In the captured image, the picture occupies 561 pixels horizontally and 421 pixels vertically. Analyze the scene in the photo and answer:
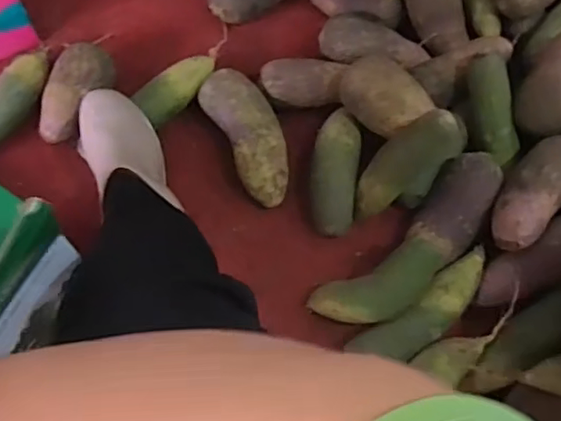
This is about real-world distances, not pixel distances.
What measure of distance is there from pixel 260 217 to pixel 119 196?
27.2 cm

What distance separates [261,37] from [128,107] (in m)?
0.266

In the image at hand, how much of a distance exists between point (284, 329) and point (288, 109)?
30.7cm

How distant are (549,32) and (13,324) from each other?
728 mm

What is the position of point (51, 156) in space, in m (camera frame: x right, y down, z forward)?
(-0.318, -0.074, 0.831)

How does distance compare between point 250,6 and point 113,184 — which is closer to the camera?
point 113,184

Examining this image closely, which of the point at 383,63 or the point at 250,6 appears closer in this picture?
the point at 383,63

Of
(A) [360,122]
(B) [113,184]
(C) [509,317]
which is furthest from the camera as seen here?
(A) [360,122]

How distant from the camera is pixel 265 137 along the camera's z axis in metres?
0.767

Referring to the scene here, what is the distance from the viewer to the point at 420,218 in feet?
2.493

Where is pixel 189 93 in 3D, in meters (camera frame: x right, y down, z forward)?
(-0.123, -0.158, 0.811)

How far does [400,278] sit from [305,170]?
21.9 cm

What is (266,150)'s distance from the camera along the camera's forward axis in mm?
767

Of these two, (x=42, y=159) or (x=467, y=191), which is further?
(x=42, y=159)

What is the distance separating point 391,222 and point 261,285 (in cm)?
19.7

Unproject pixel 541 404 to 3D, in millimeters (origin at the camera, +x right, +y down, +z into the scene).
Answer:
(302, 226, 695)

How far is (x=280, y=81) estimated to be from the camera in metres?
0.811

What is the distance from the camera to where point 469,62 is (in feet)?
2.586

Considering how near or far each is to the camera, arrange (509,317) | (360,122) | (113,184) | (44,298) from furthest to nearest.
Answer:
(360,122) → (509,317) → (113,184) → (44,298)

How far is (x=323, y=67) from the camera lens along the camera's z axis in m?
0.814

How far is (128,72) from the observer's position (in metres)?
0.874

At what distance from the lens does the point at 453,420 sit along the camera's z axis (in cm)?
18.1

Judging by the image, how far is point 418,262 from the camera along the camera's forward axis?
0.699 metres
